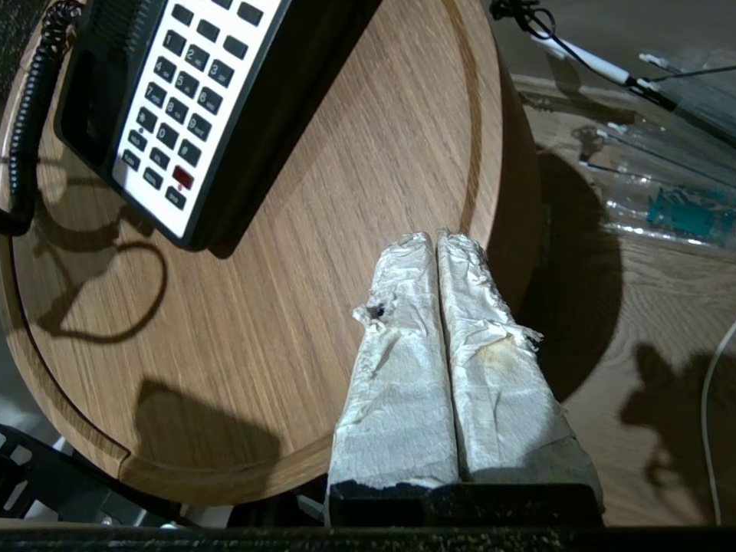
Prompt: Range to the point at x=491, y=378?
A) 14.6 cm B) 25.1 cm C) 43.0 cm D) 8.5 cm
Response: D

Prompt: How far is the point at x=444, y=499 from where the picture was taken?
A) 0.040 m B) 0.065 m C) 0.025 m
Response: B

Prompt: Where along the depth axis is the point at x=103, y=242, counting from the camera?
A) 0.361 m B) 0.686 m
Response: A

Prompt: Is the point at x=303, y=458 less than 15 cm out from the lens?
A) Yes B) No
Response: B

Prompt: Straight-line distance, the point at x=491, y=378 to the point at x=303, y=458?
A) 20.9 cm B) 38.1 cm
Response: A

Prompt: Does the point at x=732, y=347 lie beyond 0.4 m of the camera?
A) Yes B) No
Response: A

